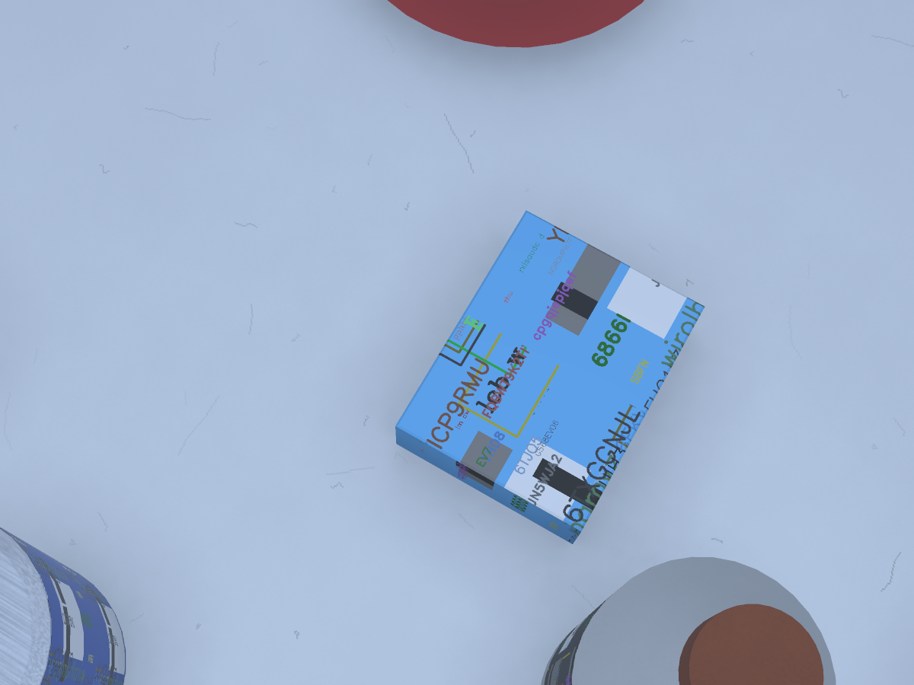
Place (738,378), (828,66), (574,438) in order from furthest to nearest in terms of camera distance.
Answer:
(828,66) → (738,378) → (574,438)

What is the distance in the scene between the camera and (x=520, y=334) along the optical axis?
48.1cm

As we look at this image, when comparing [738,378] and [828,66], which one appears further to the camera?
[828,66]

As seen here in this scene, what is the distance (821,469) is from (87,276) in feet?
0.912

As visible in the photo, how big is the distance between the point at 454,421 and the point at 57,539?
146mm

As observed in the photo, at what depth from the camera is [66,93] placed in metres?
0.535

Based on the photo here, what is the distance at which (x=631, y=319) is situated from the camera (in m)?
0.484

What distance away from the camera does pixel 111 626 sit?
0.454 metres

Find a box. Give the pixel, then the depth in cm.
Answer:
(548, 376), 47.7 cm

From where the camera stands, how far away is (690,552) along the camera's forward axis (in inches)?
19.24

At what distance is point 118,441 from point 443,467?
0.117 metres

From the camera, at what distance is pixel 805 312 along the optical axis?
517 millimetres

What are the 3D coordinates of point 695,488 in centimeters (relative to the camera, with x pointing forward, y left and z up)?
(49.6, -8.6, -5.2)

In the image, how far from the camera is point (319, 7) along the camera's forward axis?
549 millimetres

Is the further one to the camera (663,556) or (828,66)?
(828,66)

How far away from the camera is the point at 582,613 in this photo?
1.579ft

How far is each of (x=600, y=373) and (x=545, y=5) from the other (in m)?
0.156

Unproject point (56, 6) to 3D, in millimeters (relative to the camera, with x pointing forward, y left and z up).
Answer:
(546, 158, 133)
